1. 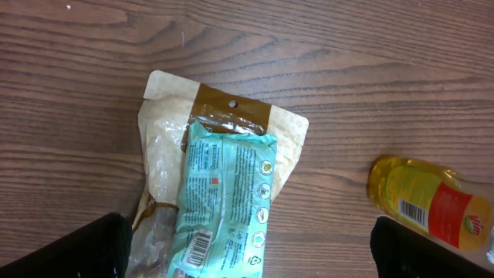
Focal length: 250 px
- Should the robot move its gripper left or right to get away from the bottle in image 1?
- Left
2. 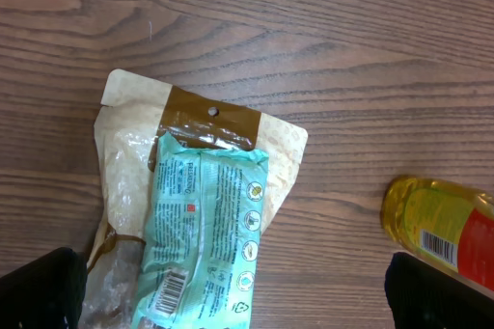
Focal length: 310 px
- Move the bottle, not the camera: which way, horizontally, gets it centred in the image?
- Left
